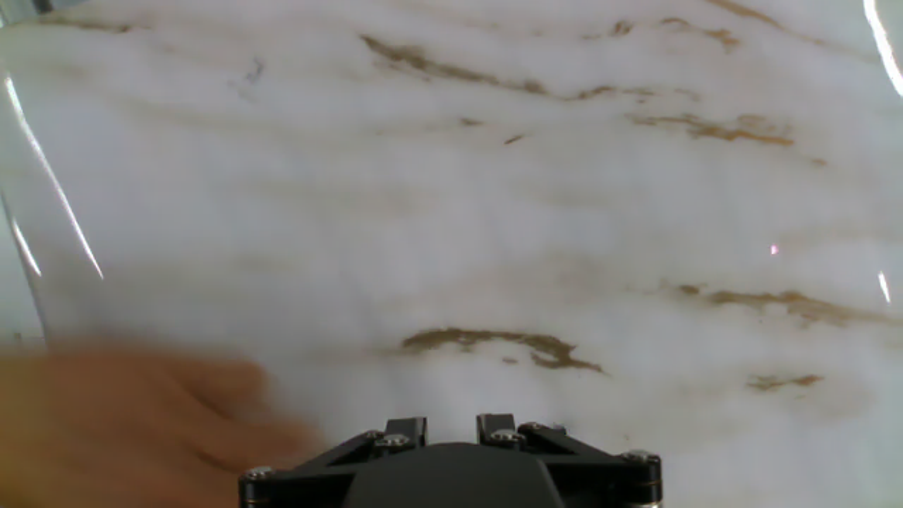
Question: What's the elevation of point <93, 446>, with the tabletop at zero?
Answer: Its height is 2.0 centimetres.

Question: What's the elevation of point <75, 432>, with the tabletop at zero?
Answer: It's 2.2 centimetres up.

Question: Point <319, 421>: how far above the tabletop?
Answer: It's 0.0 centimetres up.

